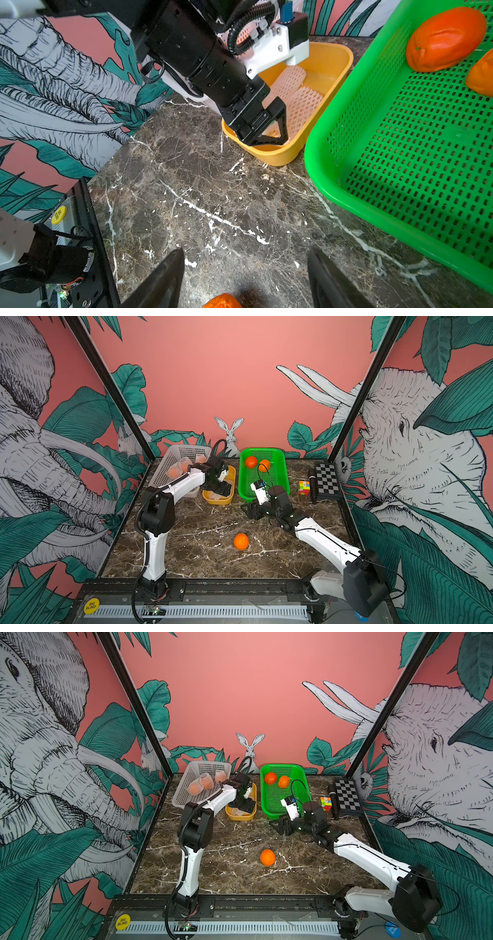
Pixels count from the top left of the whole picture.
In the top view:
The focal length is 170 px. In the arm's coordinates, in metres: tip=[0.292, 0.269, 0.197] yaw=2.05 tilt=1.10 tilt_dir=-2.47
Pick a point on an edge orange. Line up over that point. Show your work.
Edge orange: at (445, 40)
Spot straight below the gripper: (293, 275)
Error right in the picture ≈ 0.259 m
Error up in the picture ≈ 0.253 m
Picture right, in the arm's axes = (cos(yaw), sin(yaw)) = (cos(2.05), sin(2.05)) = (-0.461, 0.887)
Picture up, in the arm's axes = (-sin(yaw), cos(yaw)) = (-0.887, -0.461)
Move = error right * picture right + error up * picture up = 0.259 * (-0.461, 0.887) + 0.253 * (-0.887, -0.461) = (-0.344, 0.113) m
Target = tip + move = (0.292, 0.269) + (-0.344, 0.113) = (-0.052, 0.382) m
Length of the move = sqrt((-0.344)^2 + 0.113^2) = 0.362 m
Already lined up (within 0.02 m)? 0.362 >= 0.02, so no
